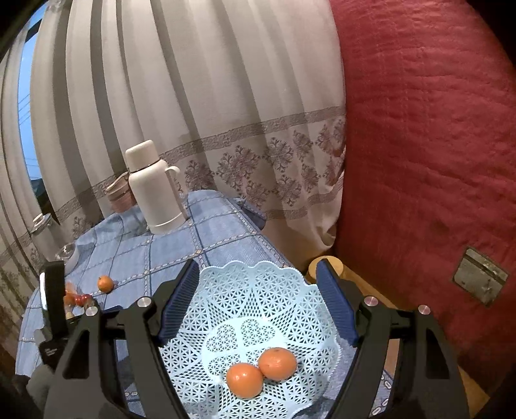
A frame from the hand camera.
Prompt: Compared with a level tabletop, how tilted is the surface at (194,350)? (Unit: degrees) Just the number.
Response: 30

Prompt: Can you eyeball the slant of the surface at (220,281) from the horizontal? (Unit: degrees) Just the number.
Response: 55

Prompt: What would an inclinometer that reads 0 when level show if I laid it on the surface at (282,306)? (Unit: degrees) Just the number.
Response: 38

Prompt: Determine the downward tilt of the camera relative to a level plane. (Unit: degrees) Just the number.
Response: 28

